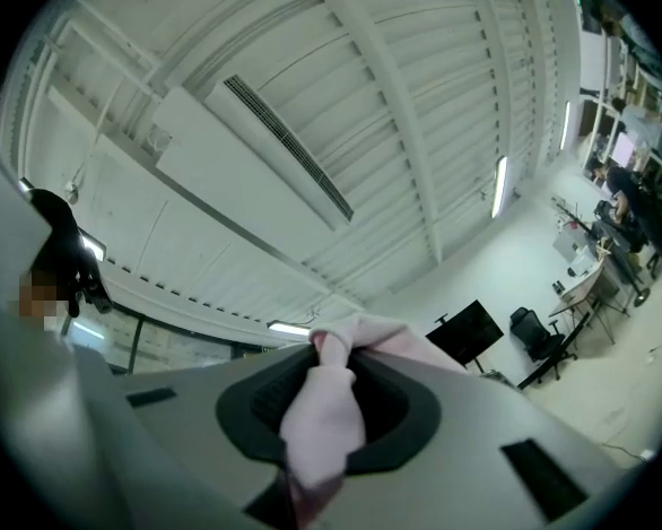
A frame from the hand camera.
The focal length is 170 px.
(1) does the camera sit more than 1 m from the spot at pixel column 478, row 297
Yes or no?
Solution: yes
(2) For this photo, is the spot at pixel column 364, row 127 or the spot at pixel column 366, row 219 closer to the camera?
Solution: spot at pixel column 364, row 127
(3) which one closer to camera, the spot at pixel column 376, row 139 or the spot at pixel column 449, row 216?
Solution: spot at pixel column 376, row 139
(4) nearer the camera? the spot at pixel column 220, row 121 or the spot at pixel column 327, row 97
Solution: spot at pixel column 220, row 121
